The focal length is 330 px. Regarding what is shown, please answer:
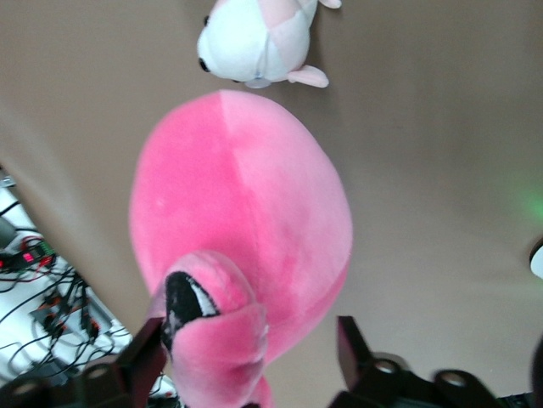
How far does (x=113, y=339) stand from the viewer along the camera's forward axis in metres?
0.77

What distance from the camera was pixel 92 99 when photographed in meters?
0.48

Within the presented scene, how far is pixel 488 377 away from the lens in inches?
36.15

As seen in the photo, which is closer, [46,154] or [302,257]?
[302,257]

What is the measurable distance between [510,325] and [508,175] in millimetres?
447

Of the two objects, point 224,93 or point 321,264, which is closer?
point 321,264

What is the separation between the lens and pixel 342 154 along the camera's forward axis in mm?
540

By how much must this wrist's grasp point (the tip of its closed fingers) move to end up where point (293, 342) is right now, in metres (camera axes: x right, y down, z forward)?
(0.021, 0.011, 0.005)

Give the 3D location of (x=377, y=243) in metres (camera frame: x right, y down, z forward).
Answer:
(0.203, 0.075, 0.642)

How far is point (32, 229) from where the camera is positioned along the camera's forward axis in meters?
0.60

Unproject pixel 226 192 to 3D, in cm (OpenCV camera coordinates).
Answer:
(-2.3, -0.6, 16.1)

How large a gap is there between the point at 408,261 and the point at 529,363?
566 mm

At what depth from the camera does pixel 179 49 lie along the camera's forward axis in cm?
45.1

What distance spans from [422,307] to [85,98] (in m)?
0.78

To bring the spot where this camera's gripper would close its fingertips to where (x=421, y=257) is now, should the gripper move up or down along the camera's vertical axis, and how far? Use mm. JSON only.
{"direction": "down", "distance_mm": 46}

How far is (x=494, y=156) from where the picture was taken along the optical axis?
0.56 m

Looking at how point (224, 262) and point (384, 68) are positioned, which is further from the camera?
point (384, 68)

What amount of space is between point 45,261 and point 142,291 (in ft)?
0.64

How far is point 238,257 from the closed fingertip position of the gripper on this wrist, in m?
0.04

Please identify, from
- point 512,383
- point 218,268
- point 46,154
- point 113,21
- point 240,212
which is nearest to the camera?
point 218,268

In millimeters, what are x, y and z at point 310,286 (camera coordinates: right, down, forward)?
(18, 40, 162)

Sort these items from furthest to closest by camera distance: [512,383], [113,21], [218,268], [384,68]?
[512,383], [384,68], [113,21], [218,268]

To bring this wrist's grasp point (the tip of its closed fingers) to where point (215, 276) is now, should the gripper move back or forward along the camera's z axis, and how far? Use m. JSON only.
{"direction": "back", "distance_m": 0.037}

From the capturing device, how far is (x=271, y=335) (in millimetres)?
154

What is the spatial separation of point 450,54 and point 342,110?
0.17 m

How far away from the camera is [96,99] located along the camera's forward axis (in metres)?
0.48

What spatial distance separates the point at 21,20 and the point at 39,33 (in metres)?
0.02
